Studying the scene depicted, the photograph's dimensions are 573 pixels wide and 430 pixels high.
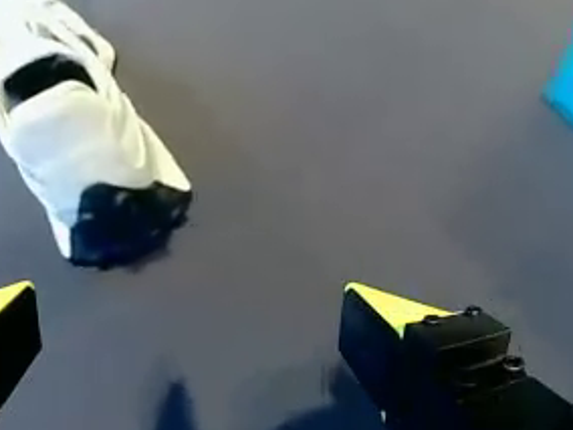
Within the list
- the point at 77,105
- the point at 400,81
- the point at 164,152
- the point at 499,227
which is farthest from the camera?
the point at 400,81

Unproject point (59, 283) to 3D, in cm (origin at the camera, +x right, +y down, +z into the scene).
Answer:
(-14.2, 4.9, 24.4)

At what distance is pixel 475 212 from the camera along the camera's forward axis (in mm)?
255

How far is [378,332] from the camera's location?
103mm

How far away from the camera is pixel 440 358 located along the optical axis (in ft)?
0.256

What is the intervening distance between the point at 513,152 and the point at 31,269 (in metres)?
0.340

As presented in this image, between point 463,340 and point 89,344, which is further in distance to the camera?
point 89,344

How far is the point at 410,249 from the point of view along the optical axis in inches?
9.80

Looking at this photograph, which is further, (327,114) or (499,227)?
(327,114)

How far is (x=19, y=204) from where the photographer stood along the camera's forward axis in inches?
10.52

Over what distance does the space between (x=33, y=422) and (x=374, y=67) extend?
0.338 meters

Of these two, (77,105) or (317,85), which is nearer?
(77,105)

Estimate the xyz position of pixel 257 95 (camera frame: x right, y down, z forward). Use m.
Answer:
(-0.020, -0.086, 0.298)

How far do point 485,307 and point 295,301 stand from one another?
114 millimetres

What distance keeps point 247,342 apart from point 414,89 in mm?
206

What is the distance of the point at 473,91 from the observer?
0.291 metres

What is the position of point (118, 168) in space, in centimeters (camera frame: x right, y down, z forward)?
(-8.0, -2.1, 19.1)

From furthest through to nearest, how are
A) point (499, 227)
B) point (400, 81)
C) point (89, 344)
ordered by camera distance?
point (400, 81) > point (499, 227) > point (89, 344)

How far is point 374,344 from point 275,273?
14.5 centimetres

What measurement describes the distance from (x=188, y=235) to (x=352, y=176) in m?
0.109

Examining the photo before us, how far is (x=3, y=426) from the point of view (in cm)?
20.1

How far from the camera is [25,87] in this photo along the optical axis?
19.4 centimetres

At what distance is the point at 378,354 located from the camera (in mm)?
102
